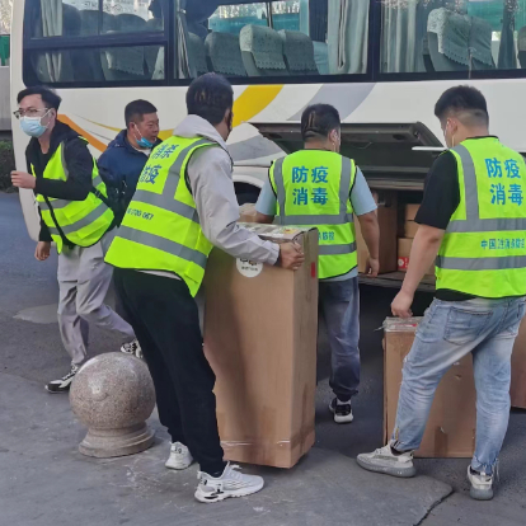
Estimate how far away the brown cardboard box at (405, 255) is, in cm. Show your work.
Opposite edges: (403, 237), (403, 271)
Physical span ~ 25.1 cm
Span in the image = 271 - 237 = 34 px
Focal length ~ 890 px
Distance from the camera = focal length * physical span / span in the image = 890 * 25.1 / 34 = 657.0 cm
